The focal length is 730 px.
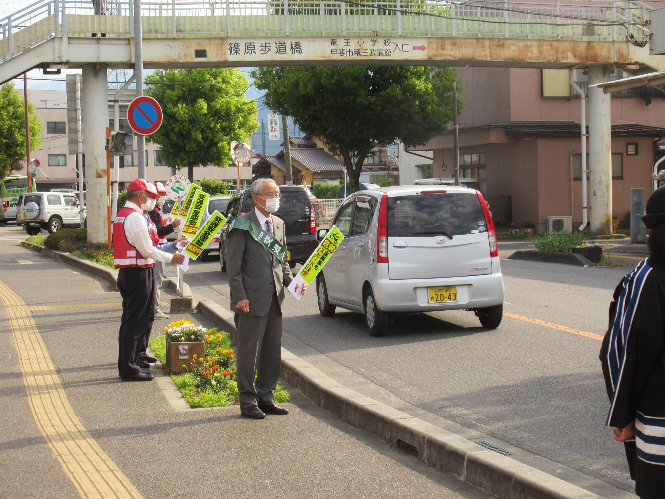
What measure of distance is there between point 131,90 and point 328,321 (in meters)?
47.4

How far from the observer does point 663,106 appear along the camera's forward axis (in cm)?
2903

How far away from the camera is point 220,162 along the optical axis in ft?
145

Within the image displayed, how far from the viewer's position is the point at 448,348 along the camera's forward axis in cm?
794

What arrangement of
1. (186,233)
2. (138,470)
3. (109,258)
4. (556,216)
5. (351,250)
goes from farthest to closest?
(556,216)
(109,258)
(351,250)
(186,233)
(138,470)

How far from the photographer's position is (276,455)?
4.68 m

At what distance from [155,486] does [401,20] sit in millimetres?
17702

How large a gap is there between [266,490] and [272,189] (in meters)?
2.38

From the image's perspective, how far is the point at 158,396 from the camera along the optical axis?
20.7ft

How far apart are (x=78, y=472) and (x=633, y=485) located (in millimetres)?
3213

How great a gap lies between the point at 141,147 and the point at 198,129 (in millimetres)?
29263

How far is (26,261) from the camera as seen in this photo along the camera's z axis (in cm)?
2042

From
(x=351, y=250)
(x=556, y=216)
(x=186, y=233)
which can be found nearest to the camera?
(x=186, y=233)

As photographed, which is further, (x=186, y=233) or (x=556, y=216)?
(x=556, y=216)

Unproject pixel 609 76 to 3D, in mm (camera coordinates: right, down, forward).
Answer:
(8720, -5435, 22875)

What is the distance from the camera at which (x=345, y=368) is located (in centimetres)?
715

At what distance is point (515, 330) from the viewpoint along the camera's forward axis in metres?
8.72

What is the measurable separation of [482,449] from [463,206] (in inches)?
184

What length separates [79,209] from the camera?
34375 millimetres

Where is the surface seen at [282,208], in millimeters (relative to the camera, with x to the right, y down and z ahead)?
(-1103, -907, 15922)

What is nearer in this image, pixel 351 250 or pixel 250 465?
pixel 250 465

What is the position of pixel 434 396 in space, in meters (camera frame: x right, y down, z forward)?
(0.85, 1.22, 6.05)

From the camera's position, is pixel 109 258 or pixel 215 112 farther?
pixel 215 112
